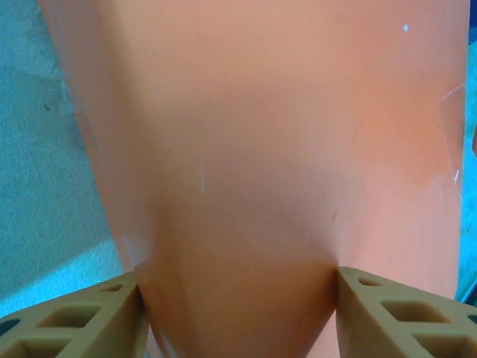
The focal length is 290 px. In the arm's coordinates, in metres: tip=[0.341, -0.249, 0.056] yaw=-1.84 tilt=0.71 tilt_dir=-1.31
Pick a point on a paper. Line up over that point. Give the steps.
Paper: at (261, 149)
Going straight down, the gripper lands at: (238, 283)
Error right in the picture ≈ -0.010 m (measured parallel to the ground, though from here the point appears right of the landing spot)
Error up in the picture ≈ 0.043 m
Picture right, in the arm's axes = (cos(yaw), sin(yaw)) = (cos(-1.84), sin(-1.84)) = (-0.266, -0.964)
Picture up, in the arm's axes = (-sin(yaw), cos(yaw)) = (0.964, -0.266)
Move = error right × picture right + error up × picture up = -0.010 × (-0.266, -0.964) + 0.043 × (0.964, -0.266) = (0.044, -0.002) m
Goal = tip + move = (0.341, -0.249) + (0.044, -0.002) = (0.385, -0.251) m
Length of the move = √(0.044² + (-0.002)²) = 0.044 m
Lined up already (within 0.02 m)? 0.044 ≥ 0.02, so no
